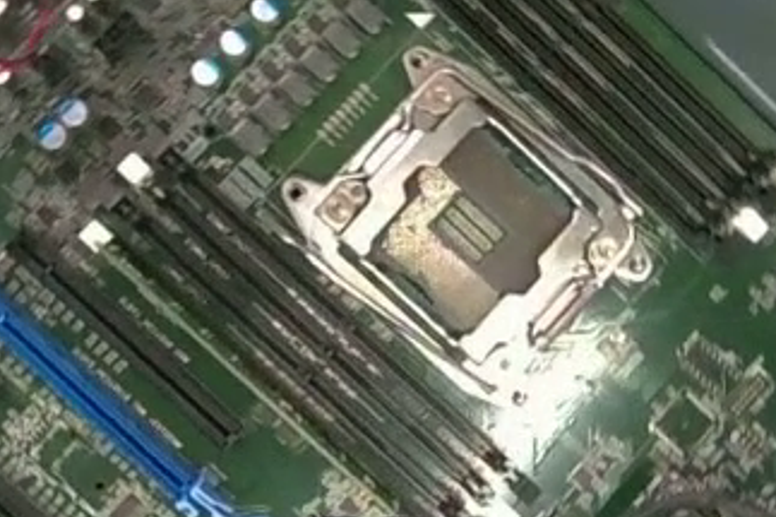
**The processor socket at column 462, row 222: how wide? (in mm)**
83 millimetres

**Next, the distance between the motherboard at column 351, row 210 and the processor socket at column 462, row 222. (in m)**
0.035 metres

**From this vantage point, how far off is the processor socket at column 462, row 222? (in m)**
0.294 metres

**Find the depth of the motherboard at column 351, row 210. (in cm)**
28.9 centimetres

